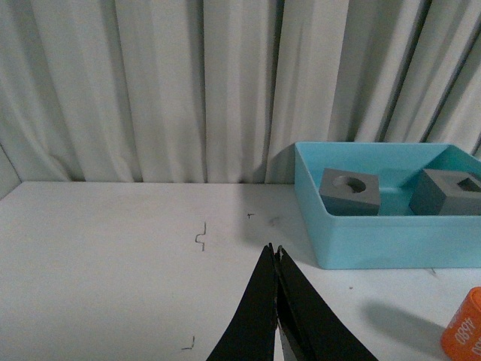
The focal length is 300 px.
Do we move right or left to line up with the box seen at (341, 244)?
right
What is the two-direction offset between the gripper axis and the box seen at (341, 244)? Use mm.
right: 126 mm, down: 198 mm
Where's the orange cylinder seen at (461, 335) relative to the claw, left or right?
right
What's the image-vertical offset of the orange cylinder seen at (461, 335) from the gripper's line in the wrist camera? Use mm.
down: 218 mm
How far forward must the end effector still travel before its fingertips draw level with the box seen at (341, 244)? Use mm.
229 mm
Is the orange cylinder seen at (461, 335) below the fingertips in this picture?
yes
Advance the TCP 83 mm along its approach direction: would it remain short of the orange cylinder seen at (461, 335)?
yes
